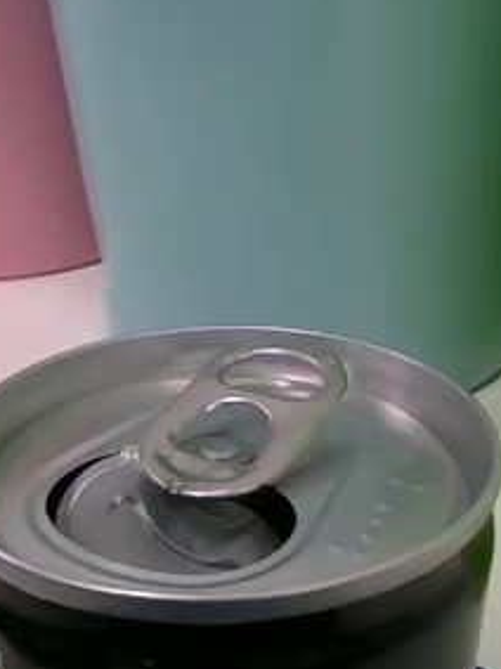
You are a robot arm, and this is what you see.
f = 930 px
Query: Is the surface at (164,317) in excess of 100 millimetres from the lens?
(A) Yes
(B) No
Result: A
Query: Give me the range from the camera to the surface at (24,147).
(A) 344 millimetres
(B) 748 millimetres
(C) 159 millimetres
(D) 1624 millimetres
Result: A
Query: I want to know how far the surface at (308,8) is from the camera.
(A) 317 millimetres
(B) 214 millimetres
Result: B
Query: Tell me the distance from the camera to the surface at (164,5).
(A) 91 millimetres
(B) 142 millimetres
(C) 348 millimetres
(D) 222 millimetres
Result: D
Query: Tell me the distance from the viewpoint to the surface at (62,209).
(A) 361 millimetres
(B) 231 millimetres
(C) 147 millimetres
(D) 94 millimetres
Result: A
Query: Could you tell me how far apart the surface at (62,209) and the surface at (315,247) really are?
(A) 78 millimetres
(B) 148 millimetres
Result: B
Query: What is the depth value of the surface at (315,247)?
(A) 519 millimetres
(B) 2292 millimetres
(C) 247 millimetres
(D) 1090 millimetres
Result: C
